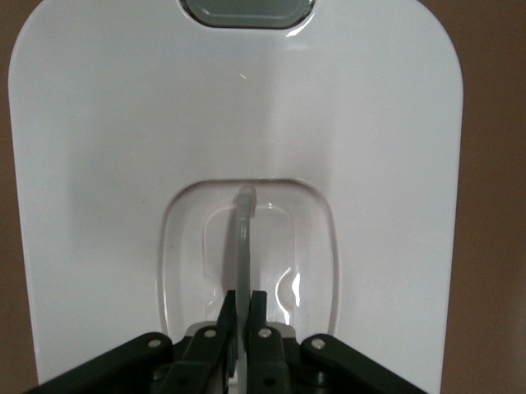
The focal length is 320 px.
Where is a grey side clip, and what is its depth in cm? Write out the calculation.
Position in the image: (246, 12)
Edge pixels: (190, 14), (307, 14)
Size in the image = 307 - 190 = 117 px
True size: about 5.3 cm
Depth = focal length * true size / size in the image = 320 * 5.3 / 117 = 14.5 cm
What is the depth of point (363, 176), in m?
0.157
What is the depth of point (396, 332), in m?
0.171
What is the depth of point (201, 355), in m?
0.101
